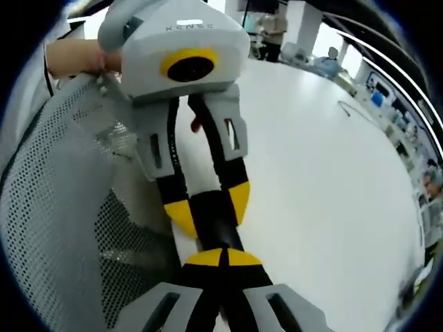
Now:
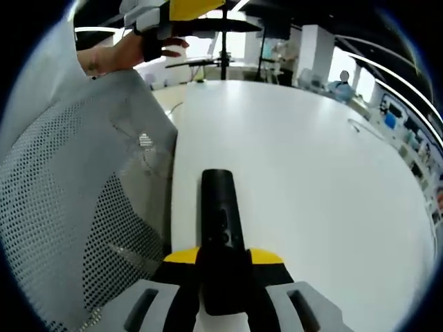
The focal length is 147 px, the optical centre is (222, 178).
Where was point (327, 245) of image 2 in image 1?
[320, 248]
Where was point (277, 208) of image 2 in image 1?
[276, 218]
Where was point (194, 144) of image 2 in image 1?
[180, 145]
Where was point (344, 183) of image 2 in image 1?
[337, 181]
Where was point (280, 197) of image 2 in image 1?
[278, 205]
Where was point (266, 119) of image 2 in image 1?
[256, 106]
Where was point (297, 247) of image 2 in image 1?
[295, 254]
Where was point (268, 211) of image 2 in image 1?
[268, 223]
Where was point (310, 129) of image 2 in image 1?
[302, 117]
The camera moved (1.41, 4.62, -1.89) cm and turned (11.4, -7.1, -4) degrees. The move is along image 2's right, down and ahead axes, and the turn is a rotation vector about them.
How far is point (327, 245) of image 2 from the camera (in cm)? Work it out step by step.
Match in image 1: (320, 248)
Lens distortion: too large to triangulate
Depth ≈ 12.1 cm
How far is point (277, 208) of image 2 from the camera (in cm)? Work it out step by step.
Match in image 1: (276, 218)
Lens distortion: small
Corrected for the turn = (276, 218) rotated by (-11.4, 7.1, 4) degrees = (299, 260)
Parallax in y = 260 − 208 = 52 px
Pixels from centre = 260 − 178 = 82 px
Depth = (focal length × move down − pixels from centre × move ahead) ÷ parallax = (147 × 4.62 − 82 × (-1.89)) ÷ 52 = (679.14 − (-154.98)) ÷ 52 = 834.12 ÷ 52 = 16.0 cm
